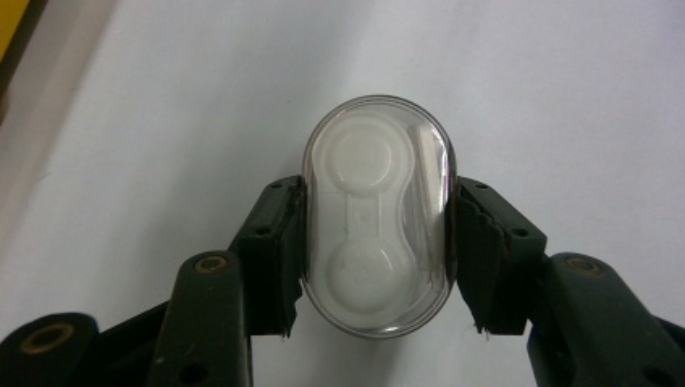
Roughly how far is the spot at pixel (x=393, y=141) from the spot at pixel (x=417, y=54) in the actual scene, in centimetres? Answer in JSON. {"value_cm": 7.8}
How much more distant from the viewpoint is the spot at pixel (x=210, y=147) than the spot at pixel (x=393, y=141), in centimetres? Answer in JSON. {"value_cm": 5.8}
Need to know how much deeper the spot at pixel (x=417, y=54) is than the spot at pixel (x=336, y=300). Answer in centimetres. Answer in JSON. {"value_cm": 6.4}
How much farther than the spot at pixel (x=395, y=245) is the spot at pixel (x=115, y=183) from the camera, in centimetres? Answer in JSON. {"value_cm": 5.9}
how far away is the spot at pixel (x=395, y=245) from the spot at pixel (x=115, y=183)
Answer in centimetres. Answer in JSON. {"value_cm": 11.8}
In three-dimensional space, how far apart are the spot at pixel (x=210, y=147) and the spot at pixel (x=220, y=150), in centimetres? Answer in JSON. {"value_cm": 0.4}
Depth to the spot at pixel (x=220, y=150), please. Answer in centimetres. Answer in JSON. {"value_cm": 13.8}
